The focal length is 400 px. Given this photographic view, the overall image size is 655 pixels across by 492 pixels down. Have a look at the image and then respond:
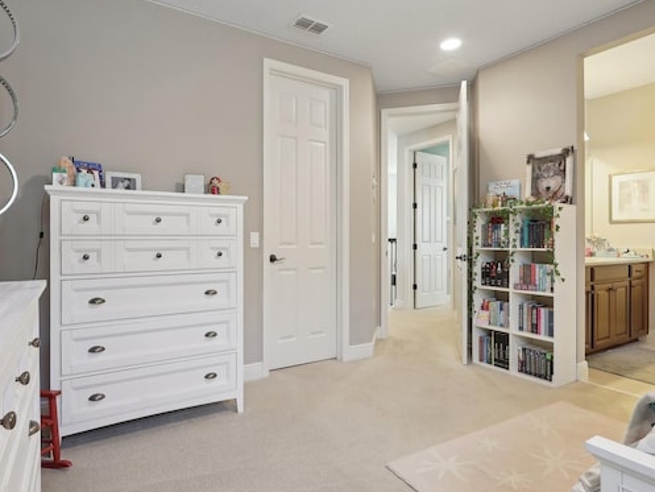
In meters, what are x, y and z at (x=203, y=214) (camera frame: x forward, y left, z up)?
(2.36, 0.75, 0.19)

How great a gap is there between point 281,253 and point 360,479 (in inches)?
74.5

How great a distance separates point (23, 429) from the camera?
0.97 m

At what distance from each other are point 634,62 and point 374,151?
2517 millimetres

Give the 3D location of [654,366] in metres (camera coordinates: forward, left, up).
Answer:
(3.65, -2.83, -1.04)

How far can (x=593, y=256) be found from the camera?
4568 mm

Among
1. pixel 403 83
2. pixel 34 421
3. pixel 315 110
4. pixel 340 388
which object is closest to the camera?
pixel 34 421

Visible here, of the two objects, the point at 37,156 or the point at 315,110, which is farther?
the point at 315,110

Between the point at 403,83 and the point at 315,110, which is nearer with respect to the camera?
the point at 315,110

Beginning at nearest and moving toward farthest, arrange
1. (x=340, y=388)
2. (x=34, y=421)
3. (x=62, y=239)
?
(x=34, y=421) → (x=62, y=239) → (x=340, y=388)

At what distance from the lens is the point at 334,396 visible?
2820 mm

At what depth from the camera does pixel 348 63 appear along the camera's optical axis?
12.1 ft

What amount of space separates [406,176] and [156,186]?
165 inches

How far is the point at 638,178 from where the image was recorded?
449 centimetres

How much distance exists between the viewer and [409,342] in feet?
14.2

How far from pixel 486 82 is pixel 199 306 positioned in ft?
11.0

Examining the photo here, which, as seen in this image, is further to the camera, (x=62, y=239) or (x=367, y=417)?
(x=367, y=417)

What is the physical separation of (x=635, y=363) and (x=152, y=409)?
13.2ft

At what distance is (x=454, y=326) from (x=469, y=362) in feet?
4.73

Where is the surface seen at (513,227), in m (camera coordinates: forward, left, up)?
(3.33, -1.50, 0.15)

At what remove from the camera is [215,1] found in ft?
8.99

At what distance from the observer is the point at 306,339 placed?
11.6 feet

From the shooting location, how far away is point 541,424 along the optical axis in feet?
8.05
